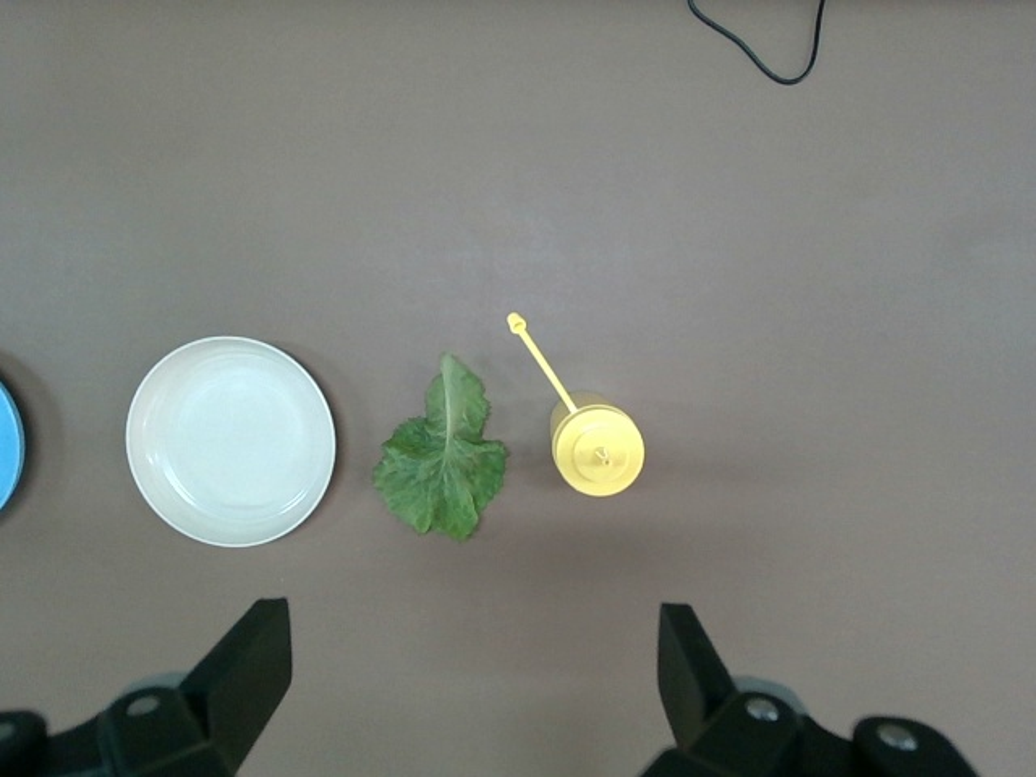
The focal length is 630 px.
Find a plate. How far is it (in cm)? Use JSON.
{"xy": [229, 424], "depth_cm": 59.7}
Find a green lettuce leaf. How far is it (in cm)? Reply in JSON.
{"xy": [437, 473], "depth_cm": 58.4}
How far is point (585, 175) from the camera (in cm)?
57.8
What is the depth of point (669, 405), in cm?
59.2
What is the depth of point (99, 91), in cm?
58.4
